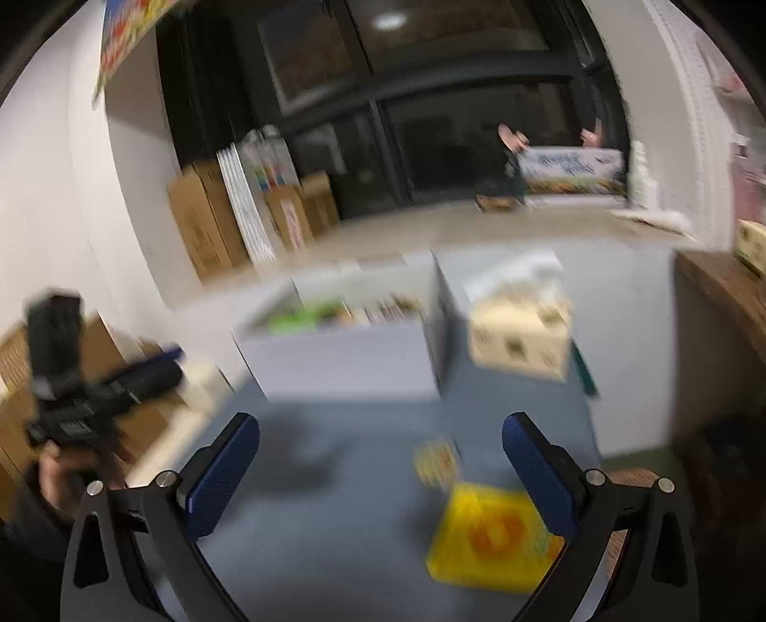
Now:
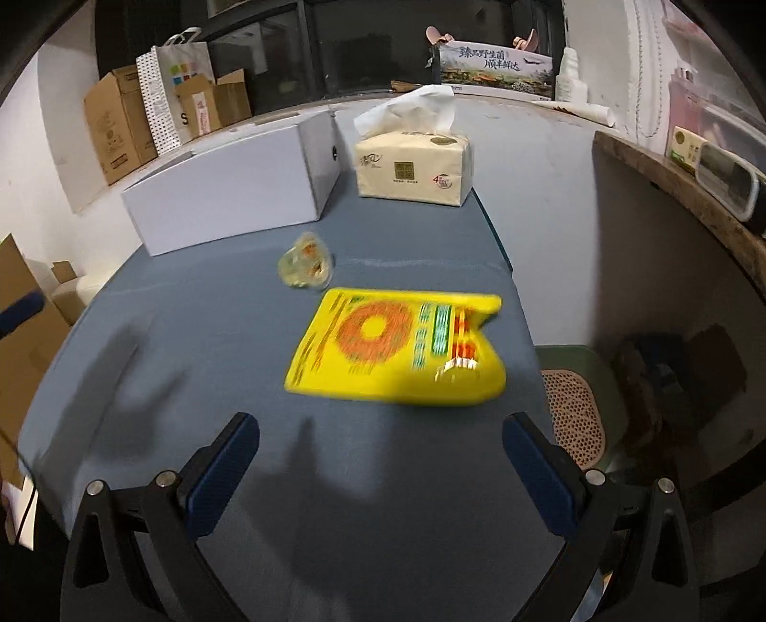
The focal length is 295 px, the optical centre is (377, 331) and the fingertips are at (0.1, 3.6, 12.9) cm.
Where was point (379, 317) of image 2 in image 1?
[502, 528]
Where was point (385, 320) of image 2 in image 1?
[506, 533]
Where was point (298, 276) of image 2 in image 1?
[431, 471]
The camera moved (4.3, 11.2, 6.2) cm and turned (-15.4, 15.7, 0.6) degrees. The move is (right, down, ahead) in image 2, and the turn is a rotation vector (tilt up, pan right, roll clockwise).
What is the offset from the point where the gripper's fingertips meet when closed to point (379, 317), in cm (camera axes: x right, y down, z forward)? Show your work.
Match in image 1: (502, 528)
Lens distortion: too large to triangulate
Depth ≈ 18.1 cm
Right of the camera = (x - centre x) · depth / focal length = (379 - 377) · 18.1 / 295 = 0.1 cm
Down from the camera = (y - centre y) · depth / focal length = (317 - 331) · 18.1 / 295 = -0.9 cm
Offset = (right, down, depth) - fingertips = (0.1, -0.9, 18.1) - (0.1, 3.6, 12.9) = (0.0, -4.5, 5.2) cm
Between the fingers? no
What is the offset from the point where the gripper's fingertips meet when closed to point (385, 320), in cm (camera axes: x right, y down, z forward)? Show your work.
Match in image 1: (506, 533)
Lens distortion: too large to triangulate
Depth ≈ 17.7 cm
Right of the camera = (x - centre x) · depth / focal length = (385 - 377) · 17.7 / 295 = 0.5 cm
Down from the camera = (y - centre y) · depth / focal length = (320 - 331) · 17.7 / 295 = -0.7 cm
Offset = (right, down, depth) - fingertips = (0.5, -0.7, 17.7) - (0.1, 3.6, 12.9) = (0.4, -4.3, 4.8) cm
Between the fingers? no
